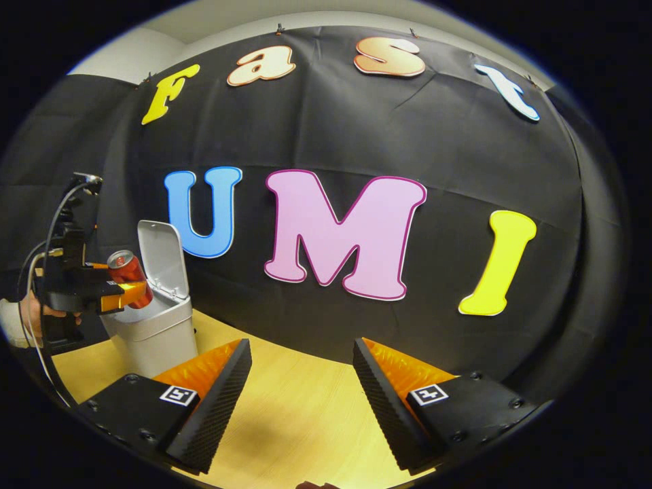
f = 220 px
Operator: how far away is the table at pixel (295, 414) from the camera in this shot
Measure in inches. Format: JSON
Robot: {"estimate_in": 14.5}
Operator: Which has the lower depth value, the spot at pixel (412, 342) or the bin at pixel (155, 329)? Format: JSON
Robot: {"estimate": "bin at pixel (155, 329)"}
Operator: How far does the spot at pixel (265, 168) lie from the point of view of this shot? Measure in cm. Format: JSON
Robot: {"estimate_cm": 50.4}
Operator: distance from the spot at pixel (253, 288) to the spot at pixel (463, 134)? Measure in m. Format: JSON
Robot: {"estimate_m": 0.725}
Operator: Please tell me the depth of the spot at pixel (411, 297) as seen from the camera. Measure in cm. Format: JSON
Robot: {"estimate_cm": 46.6}
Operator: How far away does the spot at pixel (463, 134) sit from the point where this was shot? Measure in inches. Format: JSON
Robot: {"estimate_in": 14.1}
